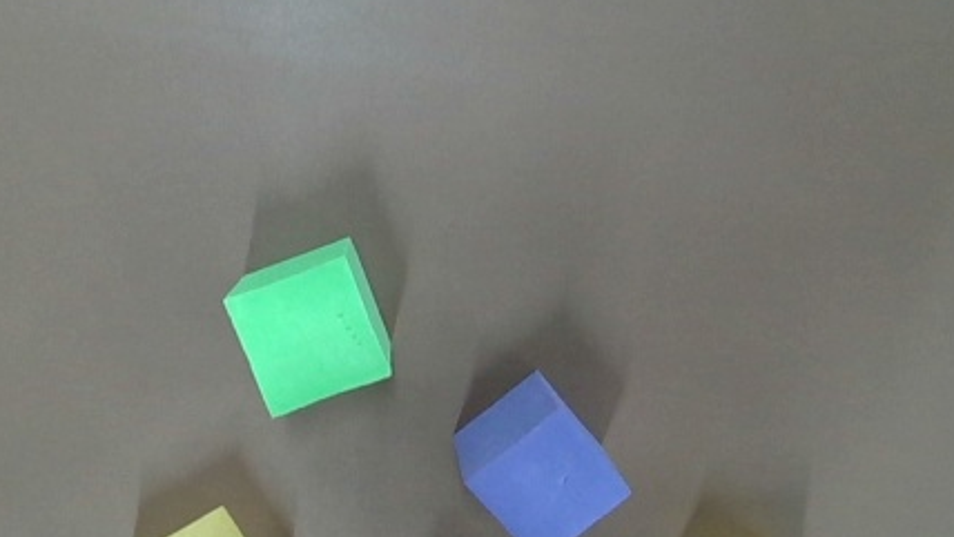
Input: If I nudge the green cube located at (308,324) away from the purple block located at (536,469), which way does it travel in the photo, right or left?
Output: left
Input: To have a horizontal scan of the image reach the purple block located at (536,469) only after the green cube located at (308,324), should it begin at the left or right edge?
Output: left
